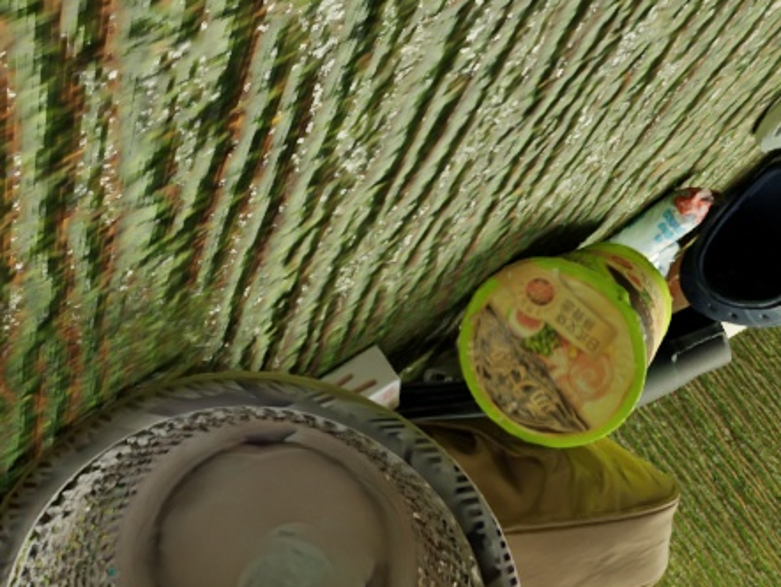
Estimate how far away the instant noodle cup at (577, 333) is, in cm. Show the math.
Endpoints: (460, 325), (669, 325)
Real span ~ 12.5 cm
Span in pixels = 669 - 460 = 209 px
Focal length ~ 1620 px
Distance from the camera = focal length * real span / span in pixels = 1620 * 12.5 / 209 = 96.9 cm
